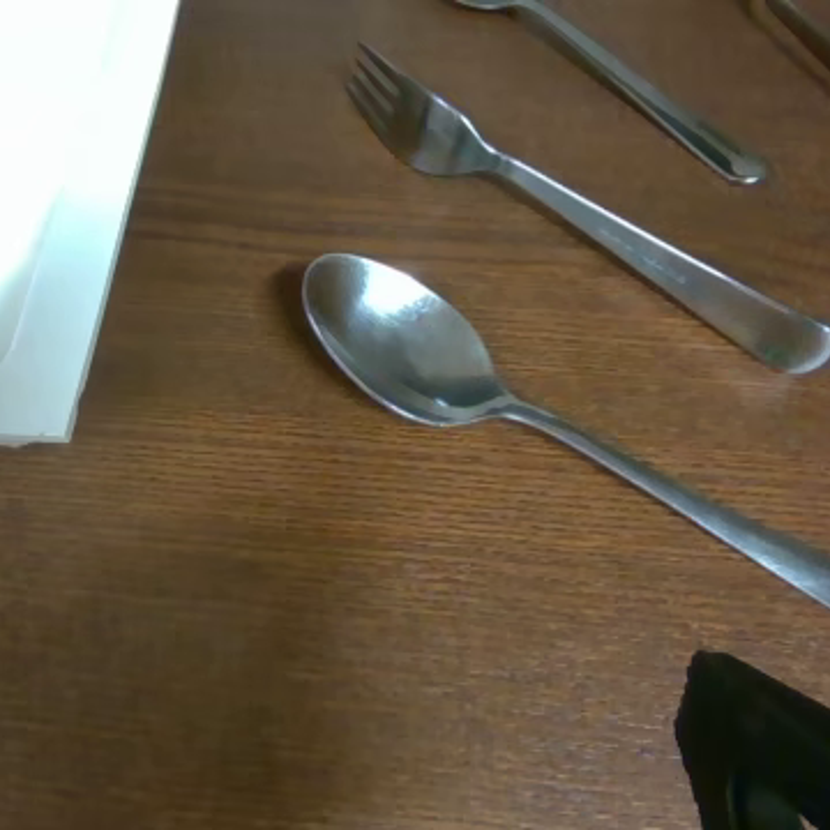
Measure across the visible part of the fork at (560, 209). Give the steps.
True span ≈ 19.5 cm
Edges: (349, 81), (817, 367)
Span in the image = √((817 − 349)² + (367 − 81)²) = 548 px
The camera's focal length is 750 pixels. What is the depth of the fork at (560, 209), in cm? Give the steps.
Distance = focal length × true span / span in the image = 750 × 19.5 / 548 = 26.7 cm
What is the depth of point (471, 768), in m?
0.171
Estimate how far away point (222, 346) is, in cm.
23.0
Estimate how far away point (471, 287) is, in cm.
24.4
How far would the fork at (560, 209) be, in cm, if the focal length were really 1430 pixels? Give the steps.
Distance = focal length × true span / span in the image = 1430 × 19.5 / 548 = 50.9 cm
